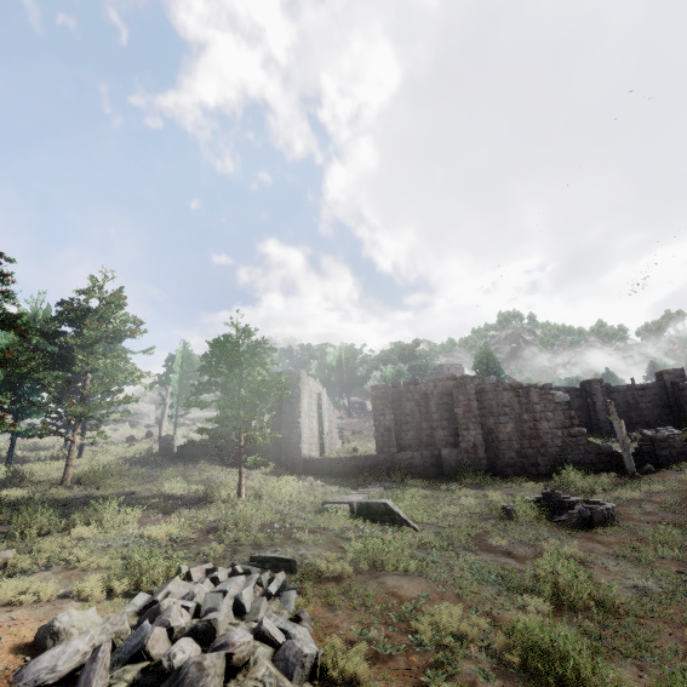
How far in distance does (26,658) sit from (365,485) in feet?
56.4

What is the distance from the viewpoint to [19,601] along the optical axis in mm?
7133

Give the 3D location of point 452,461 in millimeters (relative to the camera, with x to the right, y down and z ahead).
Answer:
(6317, 6931, 22959)

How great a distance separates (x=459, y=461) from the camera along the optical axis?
2288cm

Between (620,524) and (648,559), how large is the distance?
3.31 meters

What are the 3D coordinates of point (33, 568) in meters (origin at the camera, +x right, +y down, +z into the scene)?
(-6.84, 4.99, 8.36)

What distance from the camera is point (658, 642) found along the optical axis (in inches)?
296

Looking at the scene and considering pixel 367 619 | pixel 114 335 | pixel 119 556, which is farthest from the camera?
pixel 114 335

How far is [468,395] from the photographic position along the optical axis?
2346cm

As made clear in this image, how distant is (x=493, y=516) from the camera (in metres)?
15.4

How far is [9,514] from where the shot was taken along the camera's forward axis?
12.5 m

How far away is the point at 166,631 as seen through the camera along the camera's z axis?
5.52 metres

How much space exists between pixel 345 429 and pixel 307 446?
19728 millimetres

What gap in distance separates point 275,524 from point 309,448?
15.8 meters

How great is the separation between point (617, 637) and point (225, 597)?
711cm

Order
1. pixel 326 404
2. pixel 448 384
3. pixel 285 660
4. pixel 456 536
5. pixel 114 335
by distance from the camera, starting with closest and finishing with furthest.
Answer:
1. pixel 285 660
2. pixel 456 536
3. pixel 114 335
4. pixel 448 384
5. pixel 326 404

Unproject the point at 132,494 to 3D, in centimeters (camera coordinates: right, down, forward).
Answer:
(-924, 668, 1671)

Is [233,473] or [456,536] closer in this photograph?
[456,536]

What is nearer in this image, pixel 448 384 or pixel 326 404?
pixel 448 384

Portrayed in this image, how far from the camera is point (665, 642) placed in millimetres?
7509

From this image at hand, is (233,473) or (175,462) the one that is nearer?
(233,473)

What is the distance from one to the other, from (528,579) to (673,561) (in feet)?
15.7

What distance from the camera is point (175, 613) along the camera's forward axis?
19.0 feet
